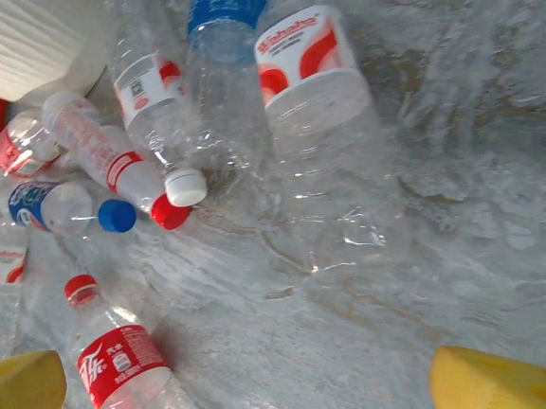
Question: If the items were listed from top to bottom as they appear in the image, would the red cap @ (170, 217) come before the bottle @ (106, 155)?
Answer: No.

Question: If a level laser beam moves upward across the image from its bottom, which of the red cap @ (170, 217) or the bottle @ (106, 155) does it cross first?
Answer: The red cap.

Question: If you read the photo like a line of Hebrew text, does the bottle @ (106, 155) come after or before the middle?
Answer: After.

